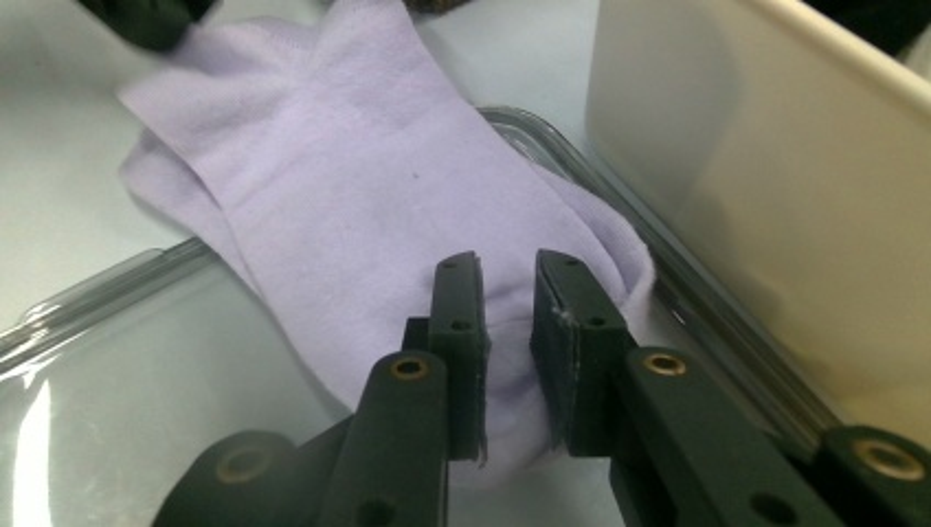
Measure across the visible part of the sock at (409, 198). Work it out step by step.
Real size ~ 7.7 cm
Endpoints: (284, 328), (486, 120)
Size in pixels = sqrt((486 - 284)**2 + (328 - 120)**2) = 290 px
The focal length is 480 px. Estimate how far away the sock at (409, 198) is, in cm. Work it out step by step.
Depth = focal length * real size / size in pixels = 480 * 7.7 / 290 = 12.7 cm
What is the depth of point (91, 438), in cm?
12.4
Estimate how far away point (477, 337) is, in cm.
7.3
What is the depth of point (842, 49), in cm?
7.1
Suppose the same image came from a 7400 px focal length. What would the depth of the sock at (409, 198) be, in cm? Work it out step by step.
Depth = focal length * real size / size in pixels = 7400 * 7.7 / 290 = 196.5 cm
